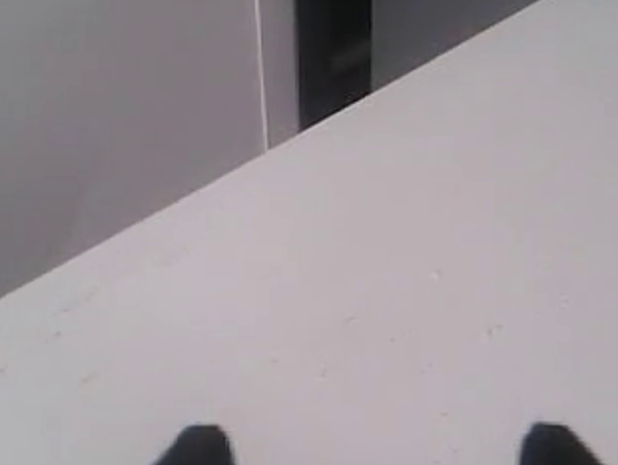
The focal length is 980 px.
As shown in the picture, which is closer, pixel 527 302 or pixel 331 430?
pixel 331 430

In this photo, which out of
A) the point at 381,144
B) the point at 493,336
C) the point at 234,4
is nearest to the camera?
the point at 493,336

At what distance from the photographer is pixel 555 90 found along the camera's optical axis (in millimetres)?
597

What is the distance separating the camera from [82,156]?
1.014 metres

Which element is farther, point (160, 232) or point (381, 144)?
point (381, 144)

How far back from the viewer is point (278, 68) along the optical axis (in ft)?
3.773

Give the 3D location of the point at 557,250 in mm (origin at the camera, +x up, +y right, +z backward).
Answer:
(-9, 120, -468)

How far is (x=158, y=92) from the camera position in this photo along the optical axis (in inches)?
41.35

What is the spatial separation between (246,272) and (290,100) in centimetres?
74.4

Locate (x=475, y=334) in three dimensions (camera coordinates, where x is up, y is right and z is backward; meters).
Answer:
(-0.044, 0.072, -0.423)

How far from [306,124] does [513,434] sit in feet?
2.726

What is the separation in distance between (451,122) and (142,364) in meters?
0.249

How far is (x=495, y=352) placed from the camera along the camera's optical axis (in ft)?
1.357

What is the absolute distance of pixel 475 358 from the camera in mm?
411

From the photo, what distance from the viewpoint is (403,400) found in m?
0.394

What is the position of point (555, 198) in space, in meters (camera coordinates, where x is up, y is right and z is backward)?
(0.018, 0.128, -0.504)

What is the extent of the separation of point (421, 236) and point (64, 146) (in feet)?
1.965

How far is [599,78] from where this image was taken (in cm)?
60.9

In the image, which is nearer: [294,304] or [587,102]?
[294,304]

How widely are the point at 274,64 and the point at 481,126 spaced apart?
1.996 feet

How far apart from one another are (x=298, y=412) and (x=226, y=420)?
0.028 metres

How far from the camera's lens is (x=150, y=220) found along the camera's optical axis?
494 mm

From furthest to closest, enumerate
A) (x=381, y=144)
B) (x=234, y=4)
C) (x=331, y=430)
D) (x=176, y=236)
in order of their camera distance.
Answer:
1. (x=234, y=4)
2. (x=381, y=144)
3. (x=176, y=236)
4. (x=331, y=430)
